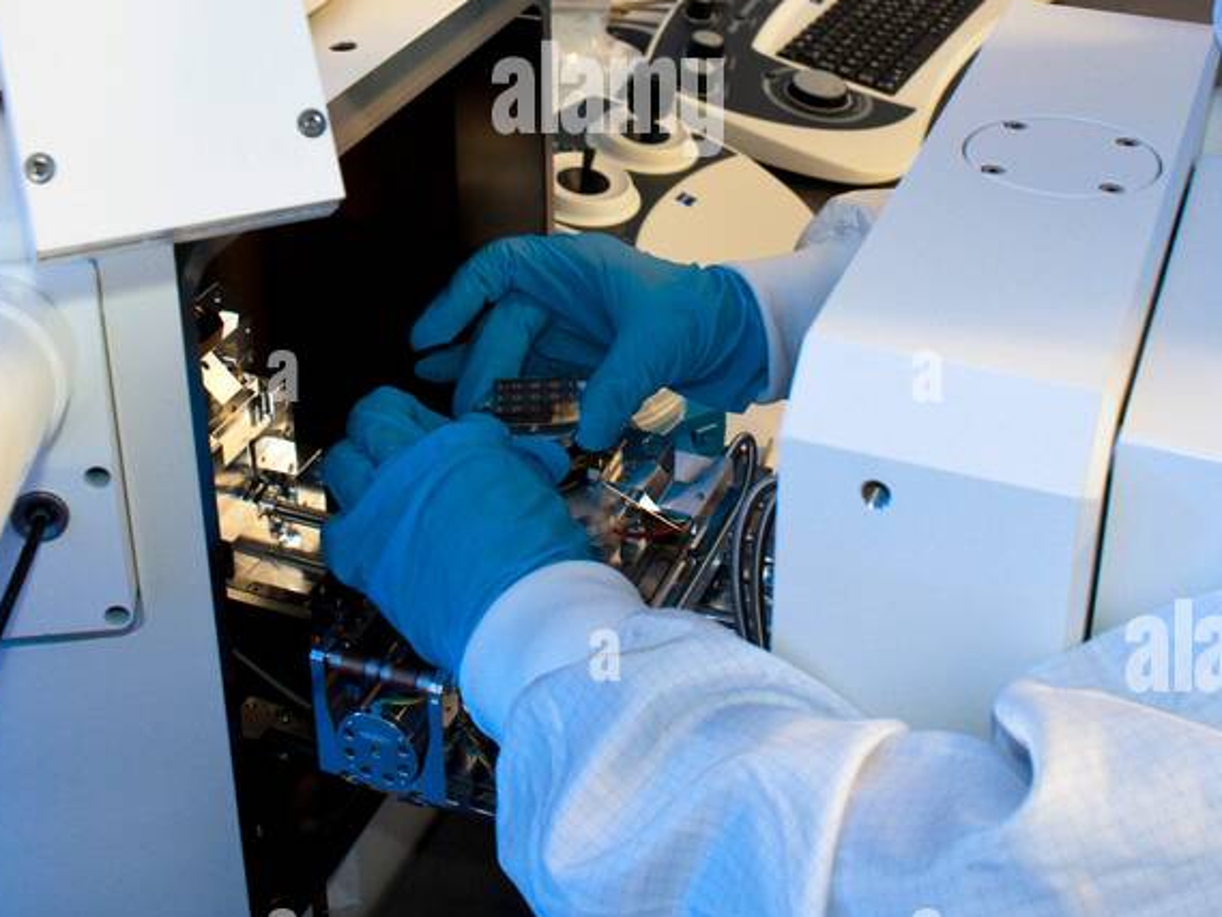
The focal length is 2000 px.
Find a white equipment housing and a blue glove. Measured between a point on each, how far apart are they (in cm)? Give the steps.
White equipment housing: at (1070, 374), depth ≈ 69.9 cm
Blue glove: at (598, 329), depth ≈ 110.5 cm
Difference across the image ≈ 16.7 cm
Depth difference = 110.5 - 69.9 = 40.6 cm
Straight-line distance = √(difference across the image² + depth difference²) = √(16.7² + 40.6²) = 43.9 cm
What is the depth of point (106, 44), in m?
0.705
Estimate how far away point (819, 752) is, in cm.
71.8
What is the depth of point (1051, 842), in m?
0.657
